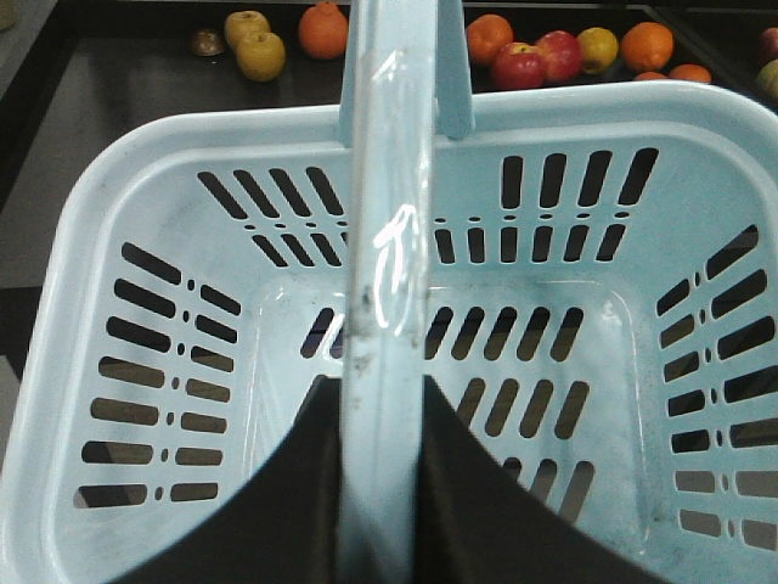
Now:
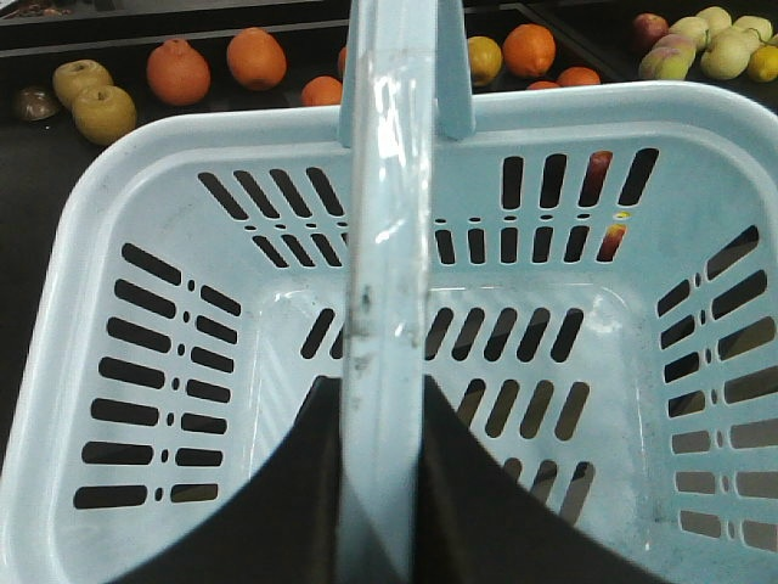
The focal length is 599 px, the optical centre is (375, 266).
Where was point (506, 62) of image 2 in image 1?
[621, 55]
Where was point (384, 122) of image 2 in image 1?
moved
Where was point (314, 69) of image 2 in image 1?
hidden
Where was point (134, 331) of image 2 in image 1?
moved
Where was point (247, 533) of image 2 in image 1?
on the gripper
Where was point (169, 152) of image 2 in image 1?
moved
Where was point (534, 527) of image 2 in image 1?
on the gripper
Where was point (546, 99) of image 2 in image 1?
moved
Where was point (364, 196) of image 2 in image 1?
moved
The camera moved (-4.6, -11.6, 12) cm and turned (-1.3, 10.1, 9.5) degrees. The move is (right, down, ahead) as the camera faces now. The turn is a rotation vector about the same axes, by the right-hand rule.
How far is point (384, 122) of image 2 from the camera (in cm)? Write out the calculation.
Same point in image 1: it moved, so can't triangulate
Depth ~ 10.5 cm
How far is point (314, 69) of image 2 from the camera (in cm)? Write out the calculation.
Same point in image 1: hidden, so can't triangulate
Depth ~ 105.9 cm
